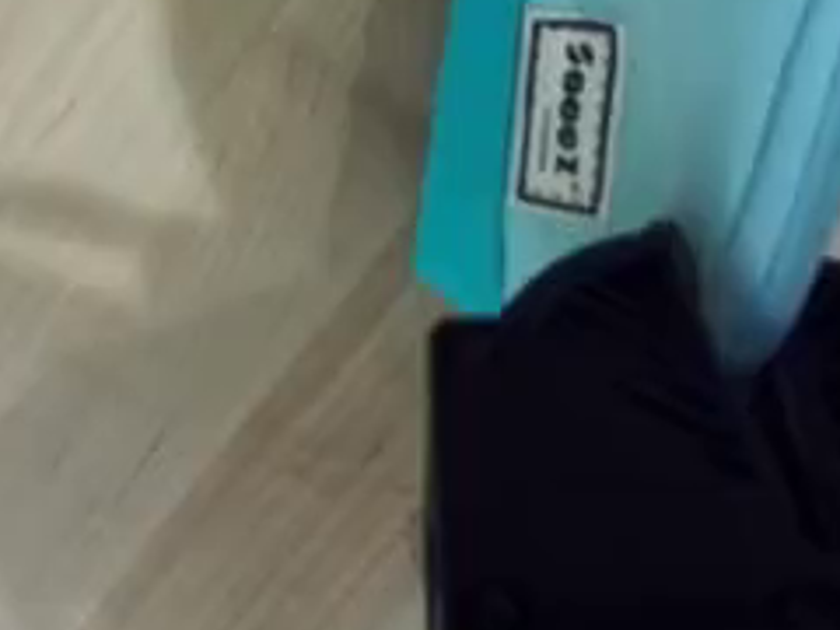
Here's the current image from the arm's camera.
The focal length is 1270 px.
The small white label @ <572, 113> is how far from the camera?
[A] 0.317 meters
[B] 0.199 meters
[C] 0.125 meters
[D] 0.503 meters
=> B
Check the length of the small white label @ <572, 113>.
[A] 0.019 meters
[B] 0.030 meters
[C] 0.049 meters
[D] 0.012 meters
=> B
